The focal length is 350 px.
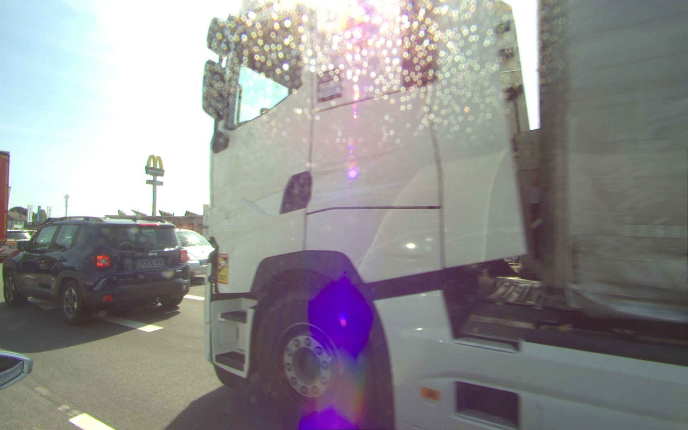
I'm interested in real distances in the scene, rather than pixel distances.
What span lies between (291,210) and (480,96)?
4.74 ft

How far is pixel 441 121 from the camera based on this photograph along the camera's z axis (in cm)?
202

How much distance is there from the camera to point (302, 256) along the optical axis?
8.09 ft

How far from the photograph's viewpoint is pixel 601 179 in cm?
160

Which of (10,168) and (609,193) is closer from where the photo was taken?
(609,193)

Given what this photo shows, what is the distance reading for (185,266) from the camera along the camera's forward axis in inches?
255

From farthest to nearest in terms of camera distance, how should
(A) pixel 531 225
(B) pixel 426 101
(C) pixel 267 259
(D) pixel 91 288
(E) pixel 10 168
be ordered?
(E) pixel 10 168
(D) pixel 91 288
(C) pixel 267 259
(B) pixel 426 101
(A) pixel 531 225

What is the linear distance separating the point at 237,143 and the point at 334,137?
3.04 ft

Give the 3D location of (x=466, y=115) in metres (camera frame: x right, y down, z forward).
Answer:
(0.67, -0.56, 1.94)

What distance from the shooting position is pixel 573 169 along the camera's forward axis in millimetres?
1673

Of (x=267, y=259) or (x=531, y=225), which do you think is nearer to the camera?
(x=531, y=225)

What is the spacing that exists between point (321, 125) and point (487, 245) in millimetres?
1334

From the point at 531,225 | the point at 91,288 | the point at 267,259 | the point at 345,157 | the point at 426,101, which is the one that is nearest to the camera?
the point at 531,225

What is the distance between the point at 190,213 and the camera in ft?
141

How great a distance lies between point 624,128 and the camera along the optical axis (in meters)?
1.56

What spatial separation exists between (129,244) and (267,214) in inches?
166

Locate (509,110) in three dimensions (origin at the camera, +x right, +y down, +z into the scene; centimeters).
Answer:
(85, -54, 180)

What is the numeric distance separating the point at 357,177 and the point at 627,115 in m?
1.41

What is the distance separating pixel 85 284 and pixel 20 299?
8.94ft

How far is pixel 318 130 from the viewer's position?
248cm

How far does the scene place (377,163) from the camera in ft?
7.32

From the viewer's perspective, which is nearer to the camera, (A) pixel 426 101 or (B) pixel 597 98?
(B) pixel 597 98

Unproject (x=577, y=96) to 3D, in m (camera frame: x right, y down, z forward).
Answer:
(1.08, -0.56, 1.64)
